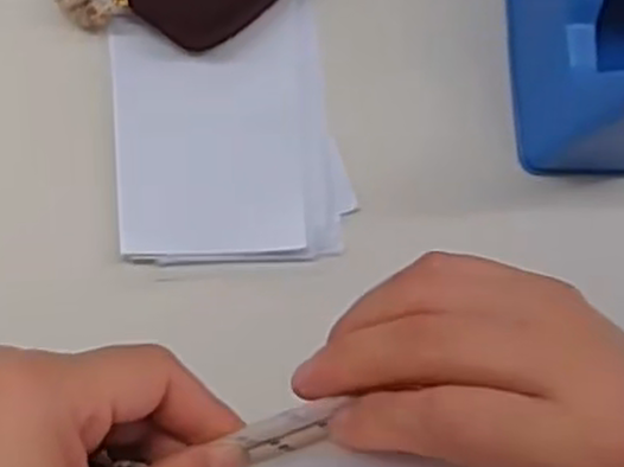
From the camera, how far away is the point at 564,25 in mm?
425

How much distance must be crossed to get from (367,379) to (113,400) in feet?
0.23

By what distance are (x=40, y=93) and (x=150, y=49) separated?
0.217 feet

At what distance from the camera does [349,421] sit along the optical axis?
247 mm

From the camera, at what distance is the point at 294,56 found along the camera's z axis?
434mm

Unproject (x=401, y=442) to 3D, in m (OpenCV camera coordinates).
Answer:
(0.024, 0.056, 0.230)

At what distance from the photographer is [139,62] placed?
1.351 feet

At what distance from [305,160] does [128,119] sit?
0.283 feet

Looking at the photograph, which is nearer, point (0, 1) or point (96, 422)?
point (96, 422)

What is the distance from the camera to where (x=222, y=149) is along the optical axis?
0.41 m

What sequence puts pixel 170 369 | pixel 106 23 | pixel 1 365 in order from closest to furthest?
pixel 1 365, pixel 170 369, pixel 106 23

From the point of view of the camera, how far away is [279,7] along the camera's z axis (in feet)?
1.44

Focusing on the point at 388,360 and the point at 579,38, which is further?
the point at 579,38

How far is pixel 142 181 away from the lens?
1.321 feet

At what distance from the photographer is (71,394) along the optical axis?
8.35 inches

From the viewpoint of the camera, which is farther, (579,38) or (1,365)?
(579,38)

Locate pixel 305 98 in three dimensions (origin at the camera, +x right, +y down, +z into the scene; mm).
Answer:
(-4, -64, 430)

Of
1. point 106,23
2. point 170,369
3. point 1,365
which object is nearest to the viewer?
point 1,365

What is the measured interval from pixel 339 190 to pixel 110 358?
22.0cm

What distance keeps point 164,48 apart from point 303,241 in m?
0.11

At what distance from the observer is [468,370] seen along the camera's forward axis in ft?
0.76

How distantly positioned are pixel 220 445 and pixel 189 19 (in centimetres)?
23.0

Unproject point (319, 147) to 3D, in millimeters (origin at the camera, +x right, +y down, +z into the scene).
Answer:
(3, -41, 428)
